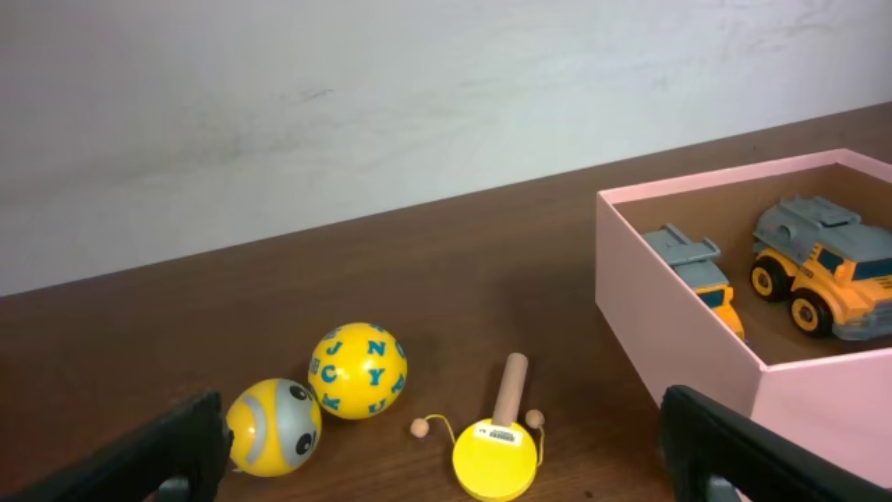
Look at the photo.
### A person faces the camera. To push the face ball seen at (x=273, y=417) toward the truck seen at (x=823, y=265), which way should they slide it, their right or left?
left

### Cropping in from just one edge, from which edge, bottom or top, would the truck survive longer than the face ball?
bottom

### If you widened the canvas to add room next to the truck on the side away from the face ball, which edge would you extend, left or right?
right

